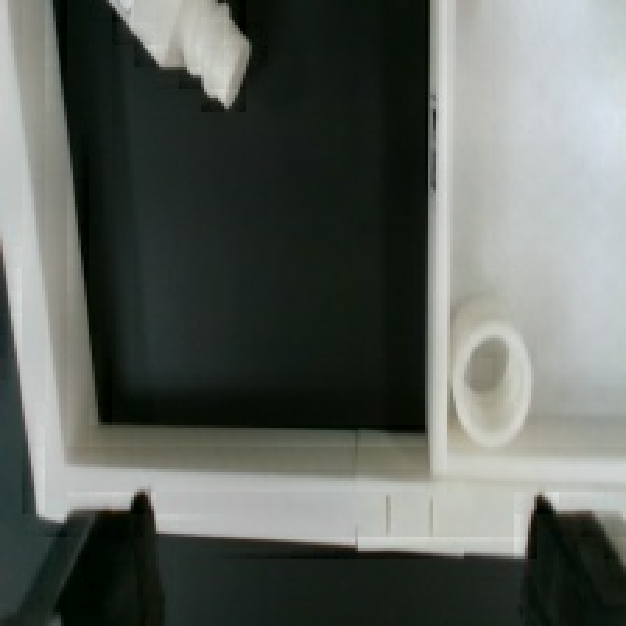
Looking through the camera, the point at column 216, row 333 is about 24 cm away.
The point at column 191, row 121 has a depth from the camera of 22 cm.
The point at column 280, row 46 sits 21 cm from the camera.
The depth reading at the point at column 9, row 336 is 25 cm.
